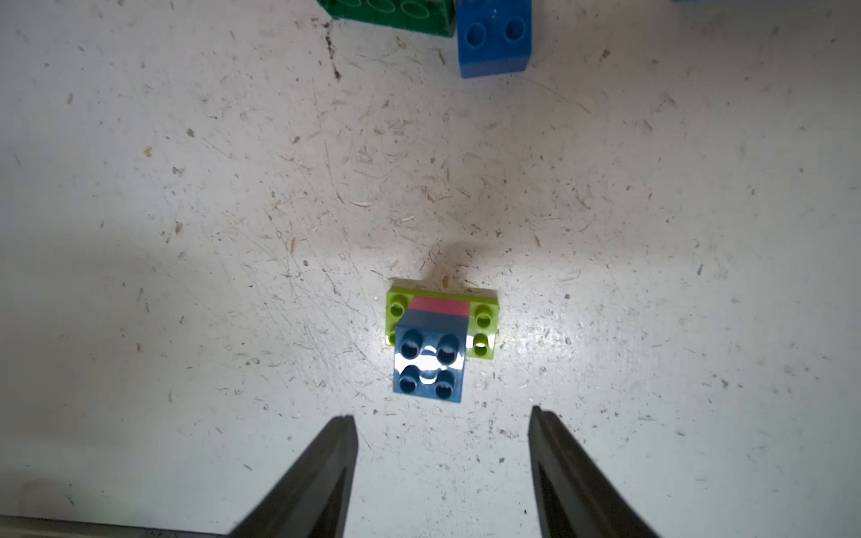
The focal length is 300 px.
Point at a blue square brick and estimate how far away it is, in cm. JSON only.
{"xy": [494, 23], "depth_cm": 13.3}
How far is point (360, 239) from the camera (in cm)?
17.9
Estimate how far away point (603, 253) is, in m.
0.166
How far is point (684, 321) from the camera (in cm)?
16.8
